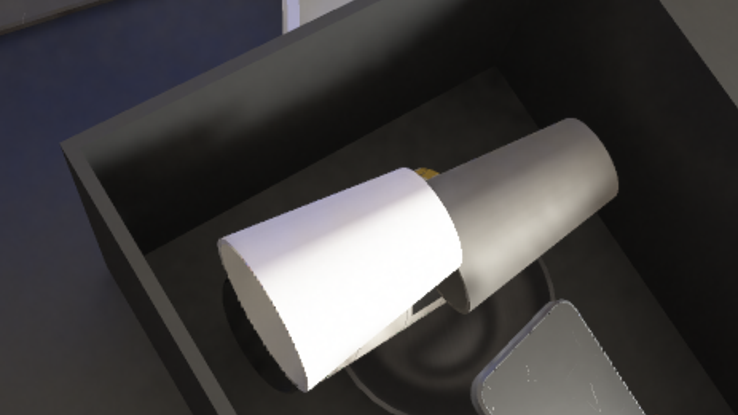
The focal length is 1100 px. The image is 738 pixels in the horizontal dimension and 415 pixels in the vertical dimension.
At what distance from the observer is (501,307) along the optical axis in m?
0.721

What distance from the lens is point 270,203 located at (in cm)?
73.0

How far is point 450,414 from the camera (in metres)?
0.681

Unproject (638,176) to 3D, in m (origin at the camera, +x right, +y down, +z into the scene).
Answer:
(0.168, -0.019, 0.677)

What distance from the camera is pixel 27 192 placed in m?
0.717

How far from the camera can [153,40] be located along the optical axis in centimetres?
75.7

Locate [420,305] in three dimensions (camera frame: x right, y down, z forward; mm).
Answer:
(29, 55, 630)

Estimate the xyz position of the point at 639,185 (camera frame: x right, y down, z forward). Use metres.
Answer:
(0.170, -0.013, 0.681)

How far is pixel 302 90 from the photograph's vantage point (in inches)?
23.45

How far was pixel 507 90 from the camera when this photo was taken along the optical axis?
77.5 centimetres

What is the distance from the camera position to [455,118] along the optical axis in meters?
0.763

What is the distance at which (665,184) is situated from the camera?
652 millimetres

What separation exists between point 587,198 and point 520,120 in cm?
19.9
